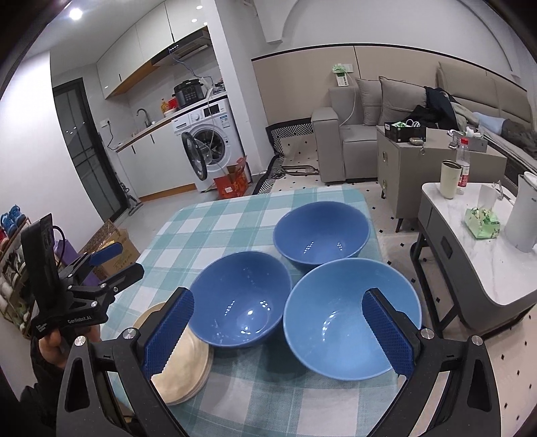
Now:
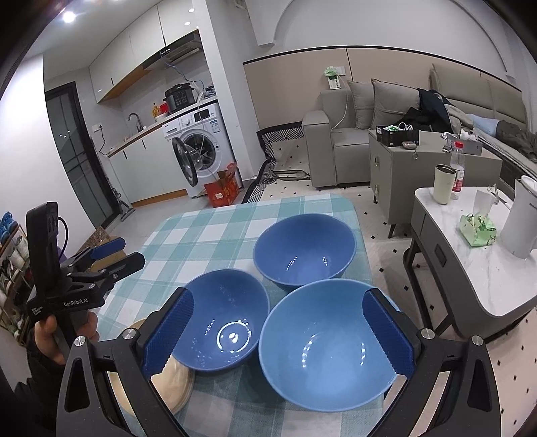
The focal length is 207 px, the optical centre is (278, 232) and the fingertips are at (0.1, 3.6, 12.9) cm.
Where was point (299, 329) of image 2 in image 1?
[319, 306]
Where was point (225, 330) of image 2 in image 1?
[244, 311]
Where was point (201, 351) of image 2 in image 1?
[222, 330]
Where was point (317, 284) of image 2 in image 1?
[335, 263]
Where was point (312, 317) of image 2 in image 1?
[332, 294]
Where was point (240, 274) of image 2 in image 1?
[260, 256]
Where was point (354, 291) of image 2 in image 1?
[371, 270]
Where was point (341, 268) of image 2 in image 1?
[356, 250]
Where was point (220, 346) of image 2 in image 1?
[240, 326]
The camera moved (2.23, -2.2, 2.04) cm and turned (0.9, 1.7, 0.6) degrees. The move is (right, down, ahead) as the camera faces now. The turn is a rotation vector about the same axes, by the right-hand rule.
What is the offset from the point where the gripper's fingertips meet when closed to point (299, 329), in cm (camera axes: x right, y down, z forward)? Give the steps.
In image 1: (319, 306)
Lens distortion: too large to triangulate
Estimated depth ≈ 25.4 cm
Right of the camera ≈ 2.8 cm
Down from the camera ≈ 13.0 cm
From the fingertips = (right, down, depth) - fingertips = (2.8, 13.0, 25.4) - (0.1, 3.6, 12.9) = (2.7, 9.4, 12.5) cm
Is that point where the fingertips would close? no
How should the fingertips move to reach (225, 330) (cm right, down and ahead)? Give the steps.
In image 1: (244, 311)
Lens distortion: too large to triangulate
Estimated depth ≈ 30.5 cm
Right of the camera ≈ -8.8 cm
Down from the camera ≈ 16.1 cm
From the fingertips = (right, down, depth) - fingertips = (-8.8, 16.1, 30.5) - (0.1, 3.6, 12.9) = (-8.9, 12.5, 17.6) cm
Is that point where the fingertips would close? no
